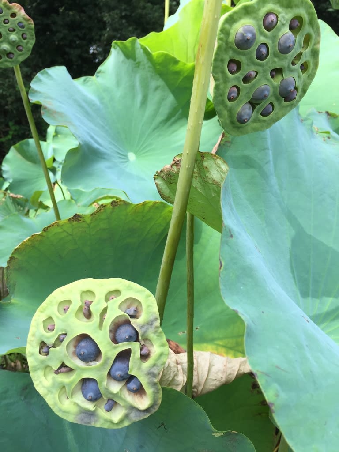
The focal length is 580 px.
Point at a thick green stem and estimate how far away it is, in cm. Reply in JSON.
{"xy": [190, 301], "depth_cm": 48.9}
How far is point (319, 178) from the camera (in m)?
0.561
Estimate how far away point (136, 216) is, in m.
0.593
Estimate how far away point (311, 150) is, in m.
0.579
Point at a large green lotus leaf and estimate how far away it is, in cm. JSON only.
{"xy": [123, 258], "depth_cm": 61.0}
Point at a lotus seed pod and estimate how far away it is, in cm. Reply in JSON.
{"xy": [98, 352], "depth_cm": 37.7}
